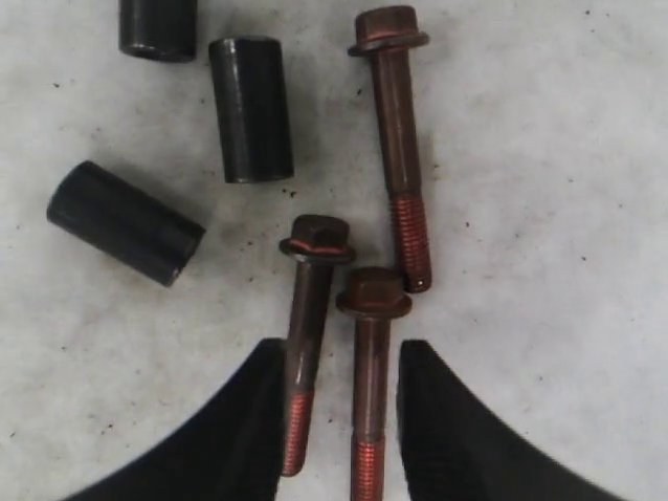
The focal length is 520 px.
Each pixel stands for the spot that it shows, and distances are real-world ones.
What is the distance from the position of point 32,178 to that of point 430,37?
0.11m

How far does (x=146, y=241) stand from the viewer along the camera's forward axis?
127 mm

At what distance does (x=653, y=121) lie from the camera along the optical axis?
144 mm

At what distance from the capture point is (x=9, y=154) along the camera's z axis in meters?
0.13

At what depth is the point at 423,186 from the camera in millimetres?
143

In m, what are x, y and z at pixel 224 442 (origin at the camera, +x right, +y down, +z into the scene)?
(-0.015, 0.027, 0.075)

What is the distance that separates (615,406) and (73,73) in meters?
0.18

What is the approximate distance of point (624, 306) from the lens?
0.15 meters

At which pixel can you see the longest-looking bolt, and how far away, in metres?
(397, 146), 0.131 metres

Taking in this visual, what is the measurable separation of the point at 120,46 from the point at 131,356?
3.22 inches

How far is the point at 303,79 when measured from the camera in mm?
135

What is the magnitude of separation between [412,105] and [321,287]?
0.05 metres

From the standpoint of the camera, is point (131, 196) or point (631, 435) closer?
point (131, 196)

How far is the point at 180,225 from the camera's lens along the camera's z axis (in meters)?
0.13

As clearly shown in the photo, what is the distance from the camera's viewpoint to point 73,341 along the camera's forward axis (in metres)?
0.14

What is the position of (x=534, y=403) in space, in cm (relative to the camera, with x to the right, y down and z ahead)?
(6.0, 4.6, 15.8)
